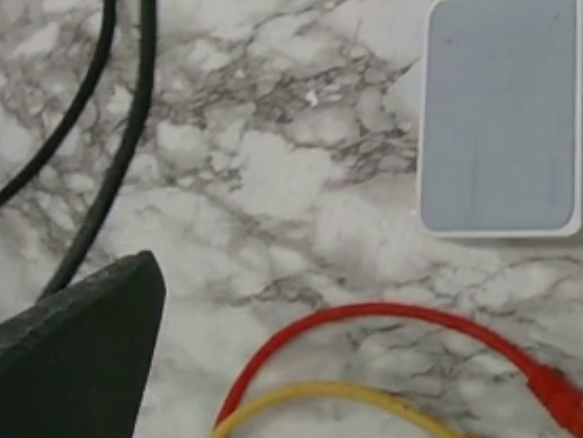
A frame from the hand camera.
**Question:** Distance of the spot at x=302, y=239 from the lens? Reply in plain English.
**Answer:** The range from the camera to the spot at x=302, y=239 is 393 mm.

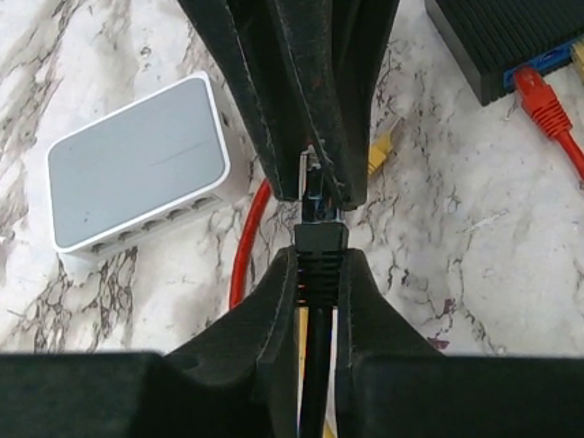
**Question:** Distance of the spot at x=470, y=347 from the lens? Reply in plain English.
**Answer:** The range from the camera to the spot at x=470, y=347 is 216 mm.

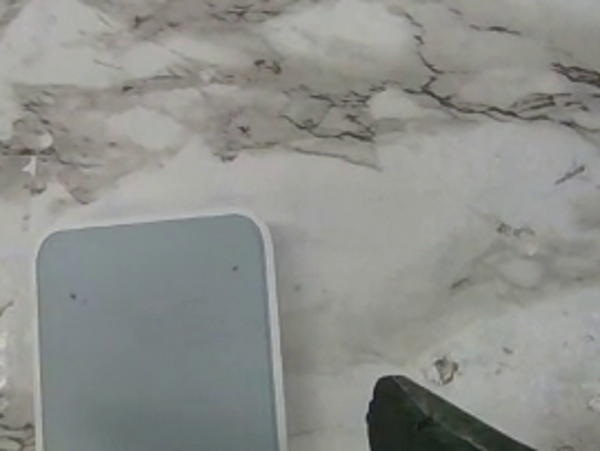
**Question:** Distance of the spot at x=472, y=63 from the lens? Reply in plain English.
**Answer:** The range from the camera to the spot at x=472, y=63 is 270 mm.

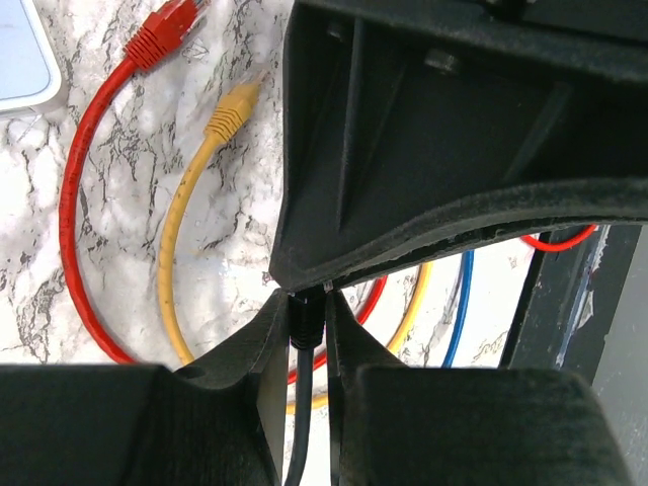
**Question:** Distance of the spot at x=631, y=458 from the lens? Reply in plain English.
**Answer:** The range from the camera to the spot at x=631, y=458 is 442 mm.

